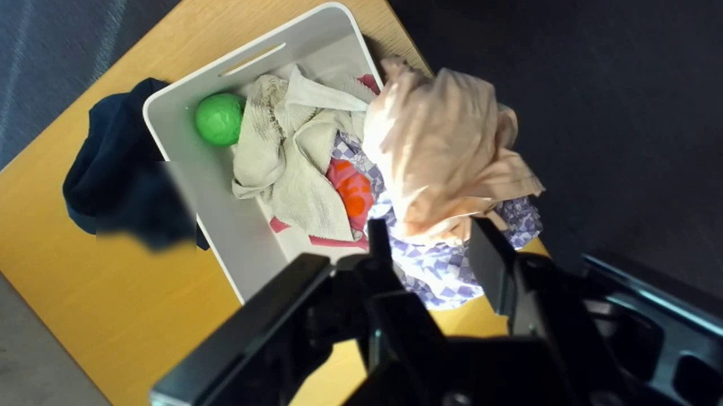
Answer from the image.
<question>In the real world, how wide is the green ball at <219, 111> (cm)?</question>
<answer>~6.6 centimetres</answer>
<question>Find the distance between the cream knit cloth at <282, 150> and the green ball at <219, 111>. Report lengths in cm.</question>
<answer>~10.3 centimetres</answer>
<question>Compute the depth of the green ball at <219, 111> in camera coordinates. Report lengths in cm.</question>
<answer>~58.6 centimetres</answer>
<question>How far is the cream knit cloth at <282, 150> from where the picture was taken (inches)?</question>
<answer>~24.4 inches</answer>
